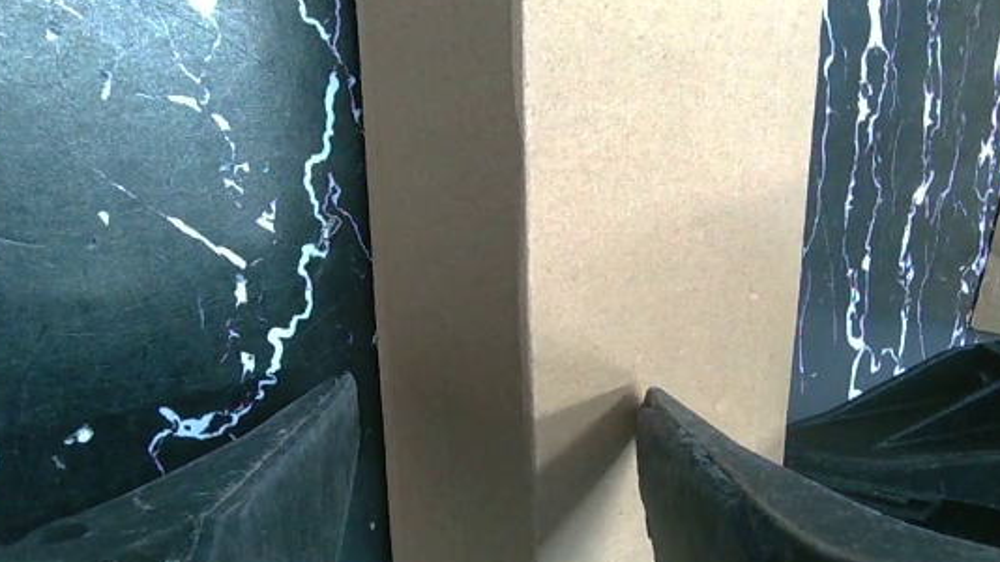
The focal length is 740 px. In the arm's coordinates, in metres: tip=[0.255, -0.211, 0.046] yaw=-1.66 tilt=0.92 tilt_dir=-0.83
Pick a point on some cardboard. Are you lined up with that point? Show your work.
Cardboard: at (592, 25)
Going straight down, the gripper lands at: (492, 403)
Gap right in the picture: about 0.005 m
Gap up in the picture: about 0.071 m
Picture right, in the arm's axes = (cos(yaw), sin(yaw)) = (cos(-1.66), sin(-1.66)) = (-0.089, -0.996)
Picture up, in the arm's axes = (-sin(yaw), cos(yaw)) = (0.996, -0.089)
Move = gap right * picture right + gap up * picture up = 0.005 * (-0.089, -0.996) + 0.071 * (0.996, -0.089) = (0.070, -0.011) m
Target = tip + move = (0.255, -0.211) + (0.070, -0.011) = (0.325, -0.222) m
Distance to move = sqrt(0.070^2 + (-0.011)^2) = 0.071 m
Lined up (within 0.02 m)? 0.071 >= 0.02, so no
